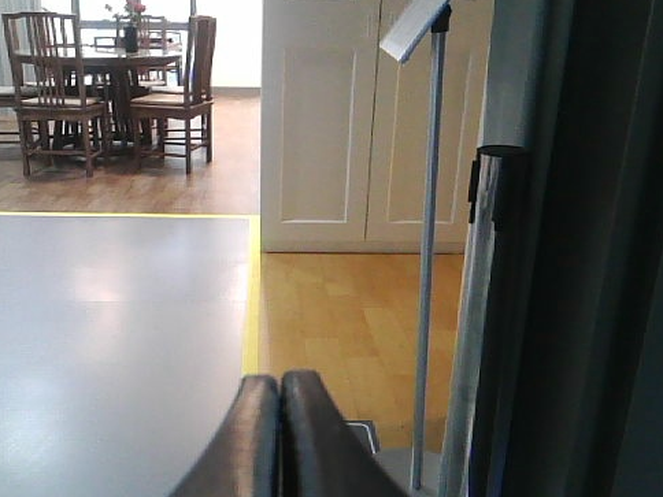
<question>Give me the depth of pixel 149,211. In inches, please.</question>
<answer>128.6 in</answer>
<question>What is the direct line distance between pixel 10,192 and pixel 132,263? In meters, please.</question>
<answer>1.340 m</answer>
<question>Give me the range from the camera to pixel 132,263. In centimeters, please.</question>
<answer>267.4 cm</answer>
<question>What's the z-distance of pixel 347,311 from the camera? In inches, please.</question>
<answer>91.3 in</answer>
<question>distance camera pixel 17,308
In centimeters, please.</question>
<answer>229.8 cm</answer>
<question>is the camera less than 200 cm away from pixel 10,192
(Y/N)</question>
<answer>N</answer>
